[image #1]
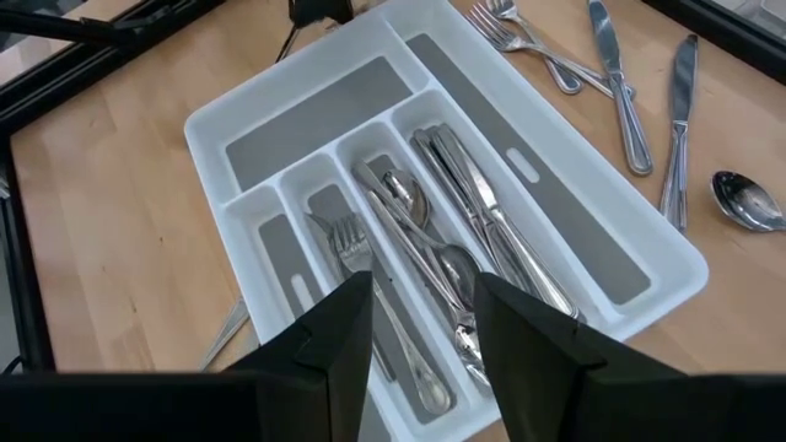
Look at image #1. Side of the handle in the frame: right.
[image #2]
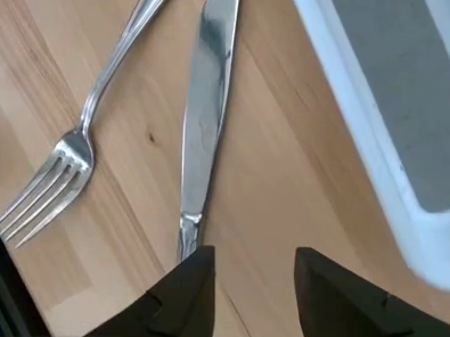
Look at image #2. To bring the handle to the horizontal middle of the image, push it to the right.
